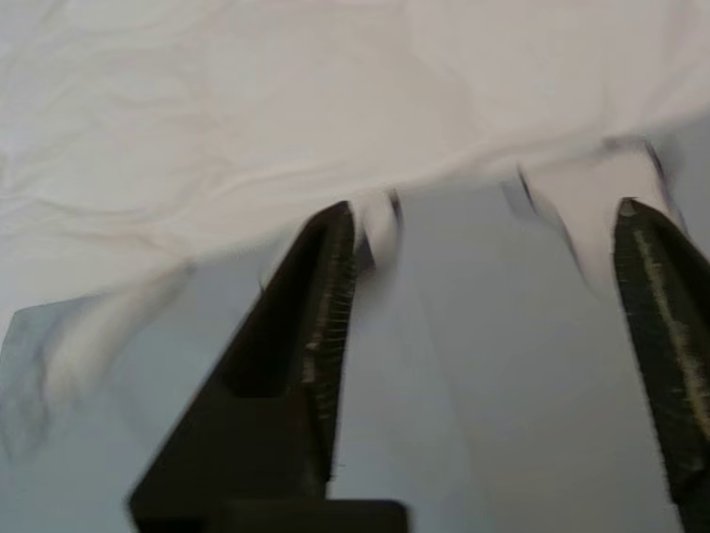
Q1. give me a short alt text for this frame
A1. Gripper over white cloth and grey surface

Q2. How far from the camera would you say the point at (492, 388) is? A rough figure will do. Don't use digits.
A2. fifteen inches

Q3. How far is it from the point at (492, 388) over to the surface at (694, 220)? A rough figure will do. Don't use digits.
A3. seven inches

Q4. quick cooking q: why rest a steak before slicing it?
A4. So it keeps more of its juices

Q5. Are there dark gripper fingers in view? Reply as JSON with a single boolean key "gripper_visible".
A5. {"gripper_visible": true}

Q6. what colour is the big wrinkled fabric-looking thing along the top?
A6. It's white, with a slightly warm off-white tint.

